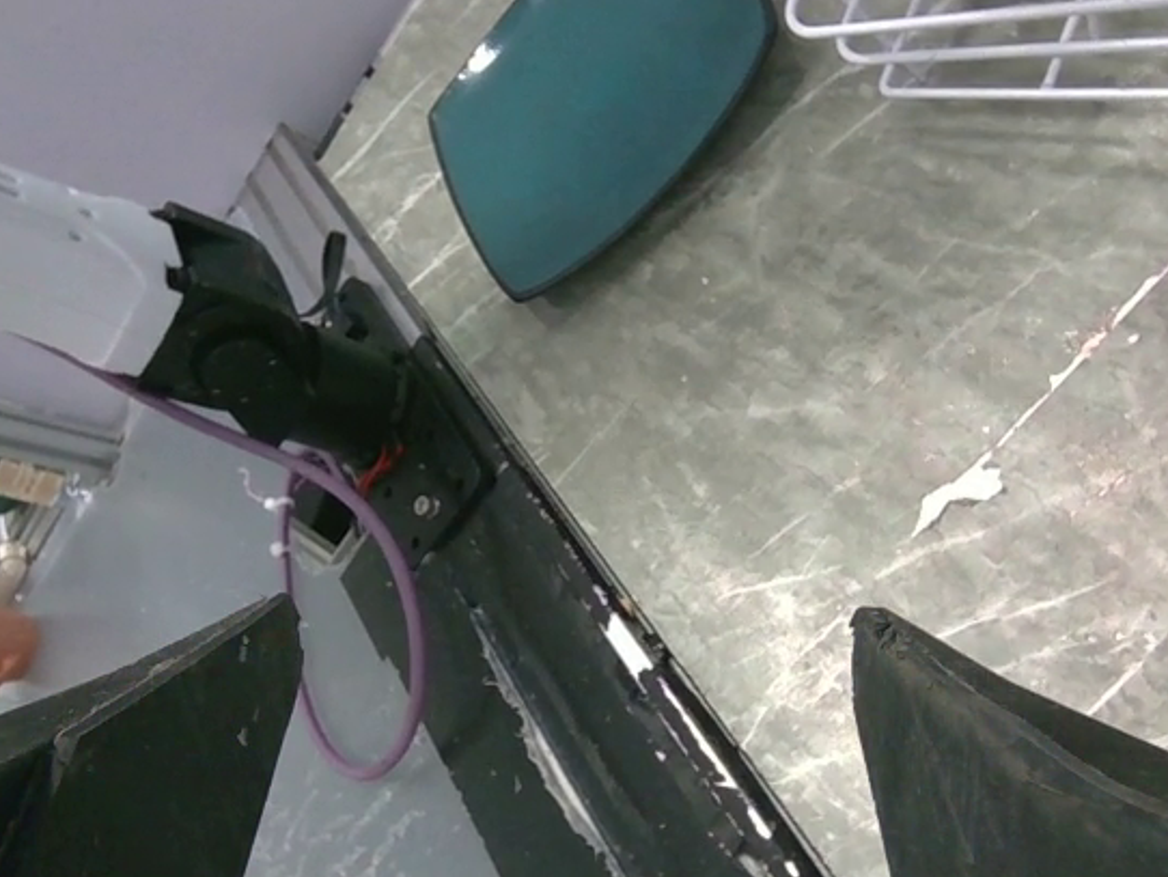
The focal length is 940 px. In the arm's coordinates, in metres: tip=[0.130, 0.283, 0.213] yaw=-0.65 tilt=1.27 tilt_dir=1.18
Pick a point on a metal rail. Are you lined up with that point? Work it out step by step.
Metal rail: at (580, 619)
Spot straight below the gripper: (994, 710)
Gap right in the picture ≈ -0.172 m
Gap up in the picture ≈ 0.049 m
Picture right, in the arm's axes = (cos(yaw), sin(yaw)) = (cos(-0.65), sin(-0.65)) = (0.796, -0.605)
Picture up, in the arm's axes = (-sin(yaw), cos(yaw)) = (0.605, 0.796)
Move = gap right * picture right + gap up * picture up = -0.172 * (0.796, -0.605) + 0.049 * (0.605, 0.796) = (-0.107, 0.143) m
Target = tip + move = (0.130, 0.283) + (-0.107, 0.143) = (0.023, 0.426) m
Length of the move = sqrt((-0.107)^2 + 0.143^2) = 0.179 m
Lined up (within 0.02 m)? 0.179 >= 0.02, so no
